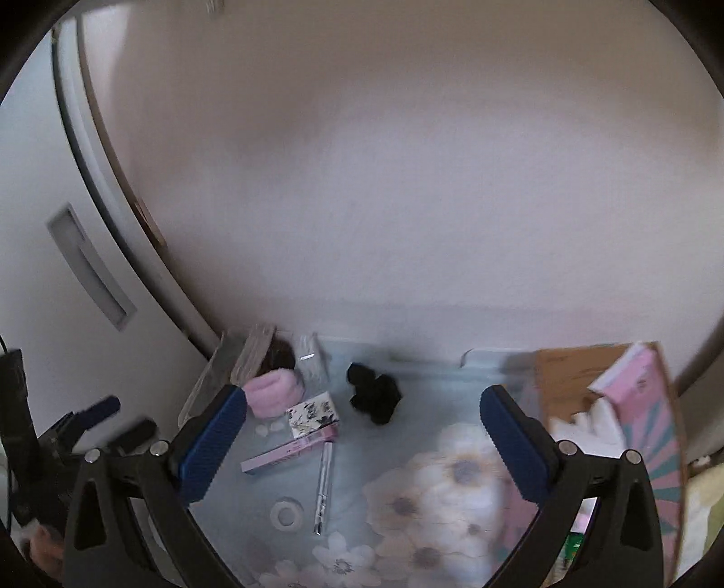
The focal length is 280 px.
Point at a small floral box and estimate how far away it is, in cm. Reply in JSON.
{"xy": [312, 414], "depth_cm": 33.6}
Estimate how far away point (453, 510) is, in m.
0.229
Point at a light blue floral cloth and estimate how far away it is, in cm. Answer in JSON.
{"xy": [407, 452], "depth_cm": 29.3}
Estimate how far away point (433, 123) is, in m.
0.167
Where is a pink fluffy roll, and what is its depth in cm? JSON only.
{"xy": [276, 391], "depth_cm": 34.8}
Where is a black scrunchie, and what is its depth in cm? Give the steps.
Location: (373, 391)
Endpoints: (346, 380), (396, 406)
Size in pixels = √((396 - 346)² + (406 - 380)²) = 56 px
Physical size ≈ 7.1 cm
Depth = focal length · physical size / size in pixels = 280 · 7.1 / 56 = 35.5 cm
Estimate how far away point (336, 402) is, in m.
0.361
